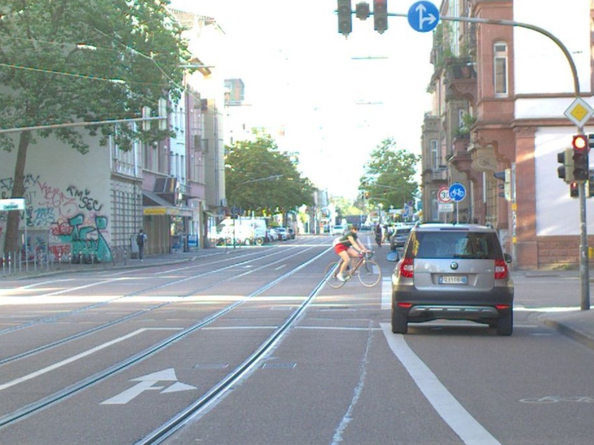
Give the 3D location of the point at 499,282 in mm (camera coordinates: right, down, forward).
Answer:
(2933, 866, 32528)

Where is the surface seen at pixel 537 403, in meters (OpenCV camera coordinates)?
(2.08, 1.56, 19.46)

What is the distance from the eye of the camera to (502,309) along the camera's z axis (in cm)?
3294

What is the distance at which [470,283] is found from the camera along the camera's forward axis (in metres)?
32.5

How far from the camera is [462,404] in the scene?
1948cm

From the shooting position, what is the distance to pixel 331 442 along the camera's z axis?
54.3ft

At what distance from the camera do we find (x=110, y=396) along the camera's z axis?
2133cm

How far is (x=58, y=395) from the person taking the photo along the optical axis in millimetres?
21319

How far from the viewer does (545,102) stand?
72.9 meters

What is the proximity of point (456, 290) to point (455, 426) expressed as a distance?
15113 mm

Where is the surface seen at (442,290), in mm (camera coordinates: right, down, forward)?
(2105, 979, 32560)

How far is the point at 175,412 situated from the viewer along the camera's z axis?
19361mm

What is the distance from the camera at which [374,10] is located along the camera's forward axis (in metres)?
40.3
